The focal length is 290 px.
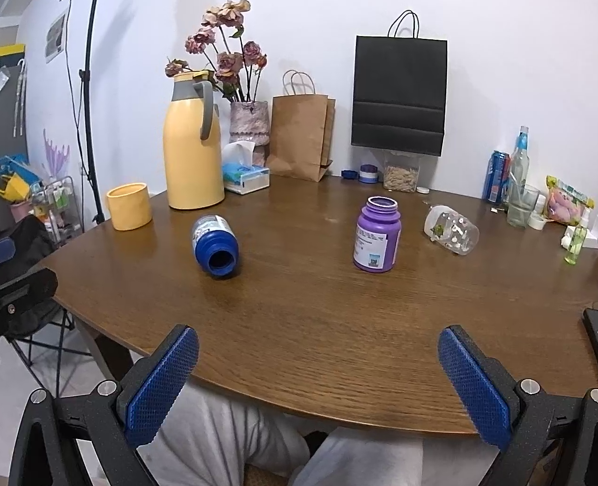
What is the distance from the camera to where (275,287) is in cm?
37.1

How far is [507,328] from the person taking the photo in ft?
0.92

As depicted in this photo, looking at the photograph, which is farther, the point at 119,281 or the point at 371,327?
the point at 119,281

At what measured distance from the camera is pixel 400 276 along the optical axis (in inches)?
15.54

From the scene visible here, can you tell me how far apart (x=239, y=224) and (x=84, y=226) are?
5.687ft

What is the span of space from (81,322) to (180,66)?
805mm

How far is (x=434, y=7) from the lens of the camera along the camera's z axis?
0.57m

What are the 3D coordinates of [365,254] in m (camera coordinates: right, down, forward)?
(0.092, 0.016, 0.396)

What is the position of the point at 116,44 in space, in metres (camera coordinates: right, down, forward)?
(-0.922, -0.962, 0.943)

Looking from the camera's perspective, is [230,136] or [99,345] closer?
[99,345]

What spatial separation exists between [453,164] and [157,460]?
38.86 inches

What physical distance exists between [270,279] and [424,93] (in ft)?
1.97

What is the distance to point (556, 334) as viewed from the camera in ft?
0.83

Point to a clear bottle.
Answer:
(452, 229)

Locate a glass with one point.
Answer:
(522, 204)

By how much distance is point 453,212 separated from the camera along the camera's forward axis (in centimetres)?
46.0

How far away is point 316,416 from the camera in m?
0.21

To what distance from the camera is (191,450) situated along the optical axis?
0.27 meters

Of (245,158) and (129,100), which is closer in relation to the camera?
(245,158)
